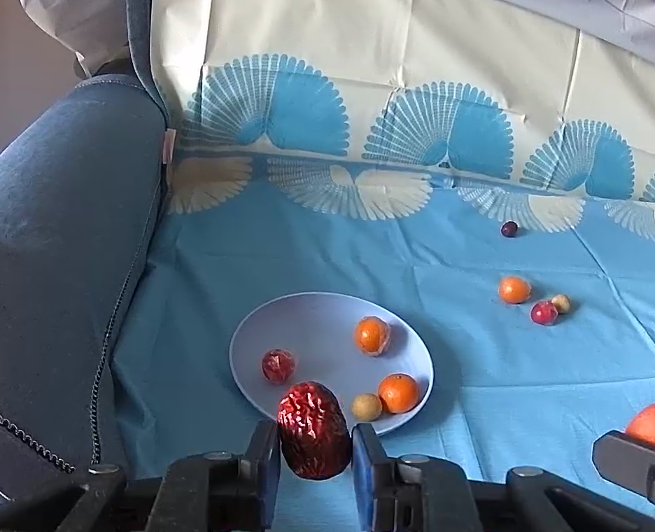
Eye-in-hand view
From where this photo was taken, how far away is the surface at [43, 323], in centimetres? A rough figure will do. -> approx. 34 cm
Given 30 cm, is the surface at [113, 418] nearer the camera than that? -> no
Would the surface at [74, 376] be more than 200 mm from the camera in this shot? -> yes
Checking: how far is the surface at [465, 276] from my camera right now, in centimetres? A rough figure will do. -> approx. 68 cm
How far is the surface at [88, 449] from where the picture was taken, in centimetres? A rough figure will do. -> approx. 33 cm
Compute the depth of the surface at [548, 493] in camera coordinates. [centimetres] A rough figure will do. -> approx. 9 cm
